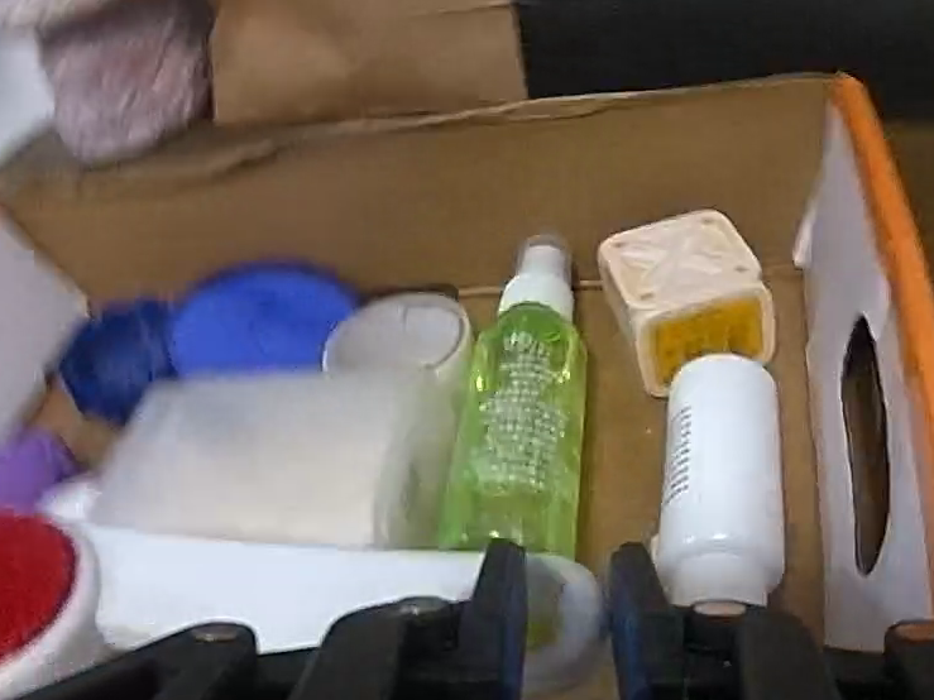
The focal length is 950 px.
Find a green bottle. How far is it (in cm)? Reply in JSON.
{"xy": [513, 478], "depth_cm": 21.2}
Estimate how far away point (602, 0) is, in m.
0.381
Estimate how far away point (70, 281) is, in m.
0.345
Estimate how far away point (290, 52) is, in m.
0.476
